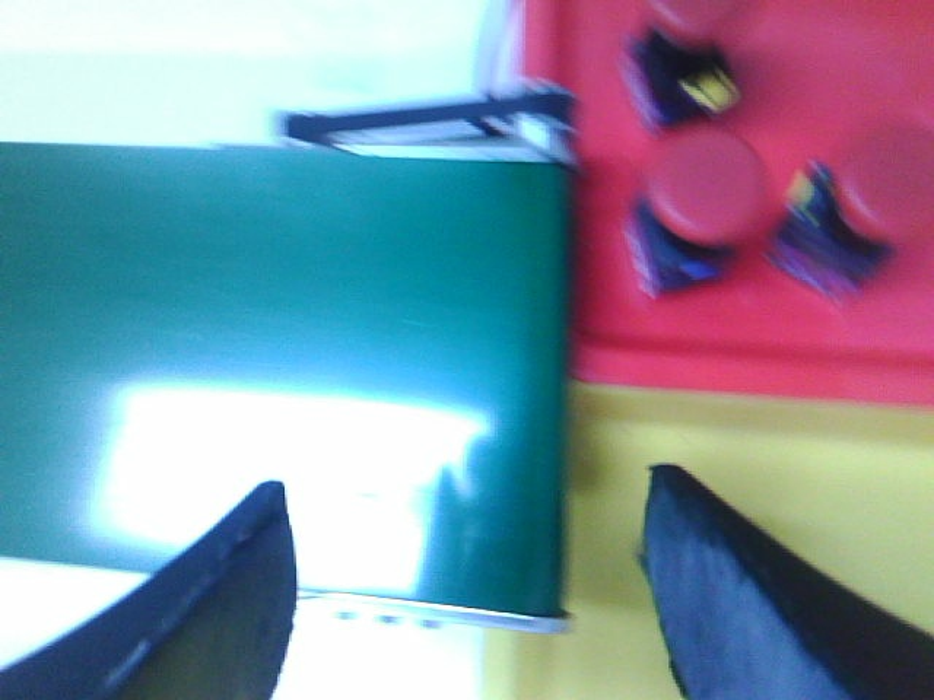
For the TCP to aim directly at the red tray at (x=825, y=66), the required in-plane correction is 0.15m to the right and 0.07m up.
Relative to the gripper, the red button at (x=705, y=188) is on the right.
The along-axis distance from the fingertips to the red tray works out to 0.24m.
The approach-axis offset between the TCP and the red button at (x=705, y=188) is 0.14m.
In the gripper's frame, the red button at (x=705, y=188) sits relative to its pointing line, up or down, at 0.03m up.
